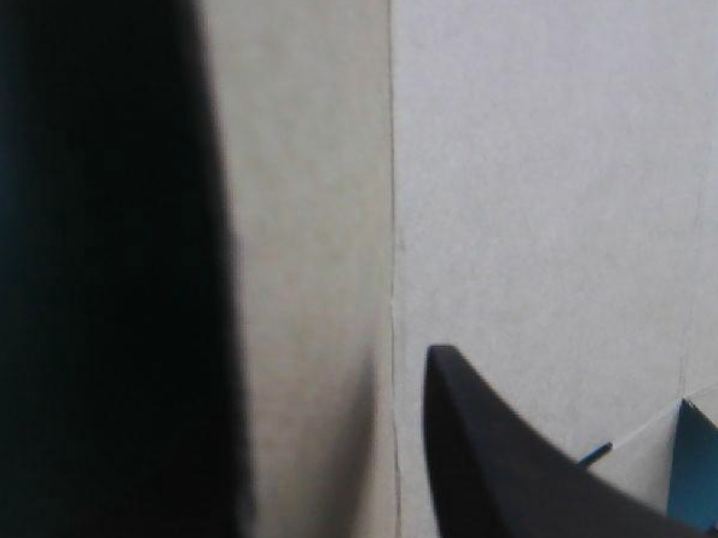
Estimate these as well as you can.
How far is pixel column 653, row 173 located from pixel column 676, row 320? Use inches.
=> 3.0
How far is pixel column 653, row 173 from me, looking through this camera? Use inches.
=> 9.5
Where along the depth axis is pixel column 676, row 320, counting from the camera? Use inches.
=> 10.9
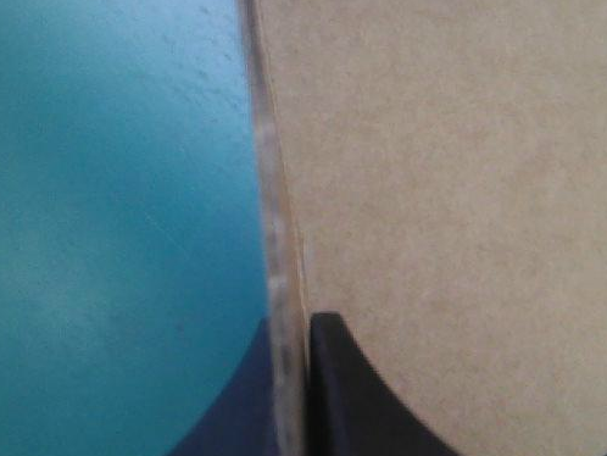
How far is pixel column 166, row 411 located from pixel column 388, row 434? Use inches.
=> 10.8
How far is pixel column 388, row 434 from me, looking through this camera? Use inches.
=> 3.0
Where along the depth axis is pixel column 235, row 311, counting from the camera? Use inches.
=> 12.7
